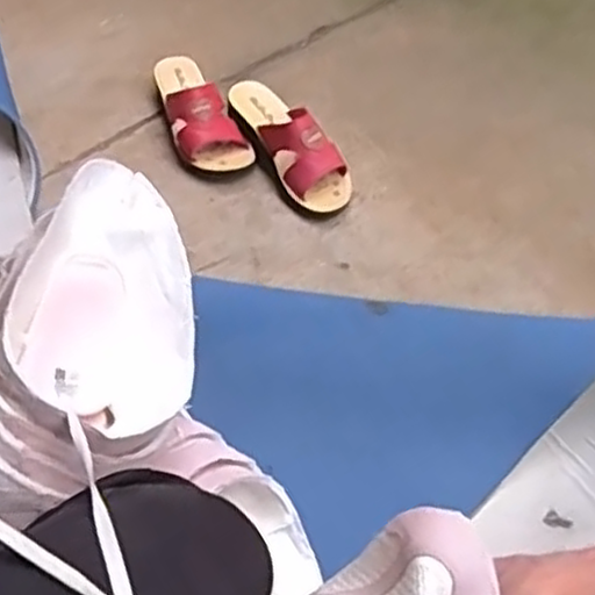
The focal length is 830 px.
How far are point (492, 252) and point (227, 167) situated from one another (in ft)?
1.116

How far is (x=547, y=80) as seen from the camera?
1154 mm

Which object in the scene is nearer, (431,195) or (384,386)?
(384,386)

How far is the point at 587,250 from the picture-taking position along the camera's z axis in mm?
1170

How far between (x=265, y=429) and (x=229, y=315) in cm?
12.6

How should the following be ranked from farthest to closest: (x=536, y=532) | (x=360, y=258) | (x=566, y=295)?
(x=566, y=295), (x=360, y=258), (x=536, y=532)

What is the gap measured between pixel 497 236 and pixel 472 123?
212 millimetres

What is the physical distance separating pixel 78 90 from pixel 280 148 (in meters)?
0.337

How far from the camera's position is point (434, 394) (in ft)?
2.770

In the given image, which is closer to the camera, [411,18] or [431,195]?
[431,195]

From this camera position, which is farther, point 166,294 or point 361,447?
point 361,447

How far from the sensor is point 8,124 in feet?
3.349

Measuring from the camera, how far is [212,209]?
1.034m

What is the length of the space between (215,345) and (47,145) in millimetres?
406

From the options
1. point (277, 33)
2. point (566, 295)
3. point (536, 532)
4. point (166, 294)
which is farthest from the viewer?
point (277, 33)

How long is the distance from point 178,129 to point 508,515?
1.931 ft

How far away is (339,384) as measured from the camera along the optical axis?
2.819 ft

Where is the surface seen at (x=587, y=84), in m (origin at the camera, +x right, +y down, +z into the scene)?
(0.386, -0.286, 1.145)

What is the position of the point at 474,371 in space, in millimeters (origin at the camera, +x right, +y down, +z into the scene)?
(175, 73, 842)

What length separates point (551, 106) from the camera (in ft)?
3.688

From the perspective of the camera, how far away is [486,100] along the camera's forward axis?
3.724ft

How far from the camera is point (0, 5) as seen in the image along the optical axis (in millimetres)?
1222

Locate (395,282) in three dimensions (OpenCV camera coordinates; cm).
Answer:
(11.3, -1.7, 97.9)
